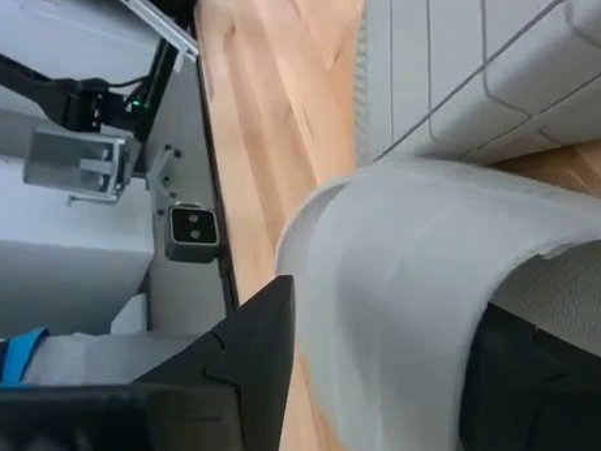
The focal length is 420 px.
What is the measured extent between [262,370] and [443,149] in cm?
11.0

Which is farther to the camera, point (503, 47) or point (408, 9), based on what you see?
point (408, 9)

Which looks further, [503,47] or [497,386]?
[503,47]

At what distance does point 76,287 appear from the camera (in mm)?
4040

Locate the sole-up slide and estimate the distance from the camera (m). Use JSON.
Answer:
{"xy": [502, 54], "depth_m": 0.112}

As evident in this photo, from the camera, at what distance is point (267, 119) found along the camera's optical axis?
14.80 inches

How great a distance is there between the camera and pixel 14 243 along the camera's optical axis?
3.545m

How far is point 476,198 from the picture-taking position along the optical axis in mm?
100

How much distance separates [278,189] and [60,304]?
4456mm

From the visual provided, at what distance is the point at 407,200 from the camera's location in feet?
0.367

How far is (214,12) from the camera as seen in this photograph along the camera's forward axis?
566 millimetres

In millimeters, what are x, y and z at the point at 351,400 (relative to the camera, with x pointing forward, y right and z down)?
(116, 14, 48)

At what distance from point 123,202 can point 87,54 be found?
1.380 meters

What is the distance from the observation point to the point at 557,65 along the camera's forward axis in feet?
0.338

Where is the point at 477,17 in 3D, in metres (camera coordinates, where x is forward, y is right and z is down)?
(0.121, 0.053, -0.062)

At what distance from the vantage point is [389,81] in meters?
0.173

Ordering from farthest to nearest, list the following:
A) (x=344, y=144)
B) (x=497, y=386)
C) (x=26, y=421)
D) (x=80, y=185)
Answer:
(x=80, y=185) → (x=344, y=144) → (x=497, y=386) → (x=26, y=421)
